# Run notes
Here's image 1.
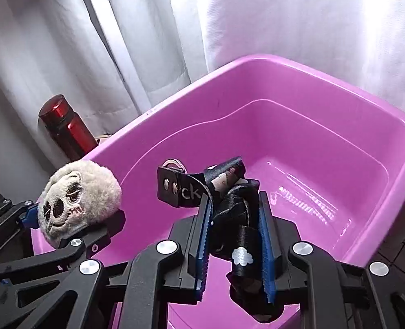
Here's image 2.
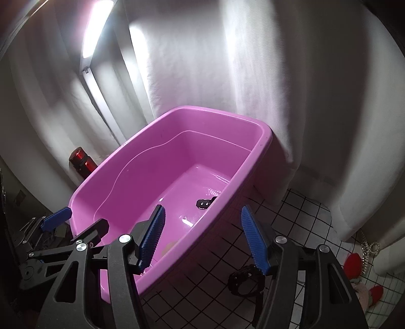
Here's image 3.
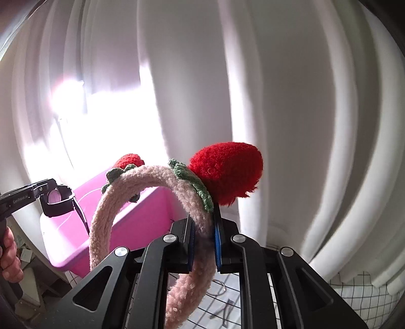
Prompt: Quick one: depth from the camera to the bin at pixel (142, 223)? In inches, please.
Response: 12.9 inches

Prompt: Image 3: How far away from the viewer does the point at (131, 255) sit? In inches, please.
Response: 2.6 inches

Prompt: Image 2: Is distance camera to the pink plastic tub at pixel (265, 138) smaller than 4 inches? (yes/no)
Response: no

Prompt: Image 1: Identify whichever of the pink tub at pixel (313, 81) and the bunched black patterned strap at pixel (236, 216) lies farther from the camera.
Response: the pink tub

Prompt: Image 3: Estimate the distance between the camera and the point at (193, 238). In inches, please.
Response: 3.3 inches

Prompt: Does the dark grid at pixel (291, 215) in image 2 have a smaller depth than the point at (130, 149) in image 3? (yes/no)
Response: yes

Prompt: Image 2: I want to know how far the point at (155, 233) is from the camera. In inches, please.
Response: 3.7 inches

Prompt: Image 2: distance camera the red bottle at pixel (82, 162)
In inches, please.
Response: 15.4 inches

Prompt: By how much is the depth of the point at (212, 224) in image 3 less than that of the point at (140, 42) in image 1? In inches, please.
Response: 13.6 inches

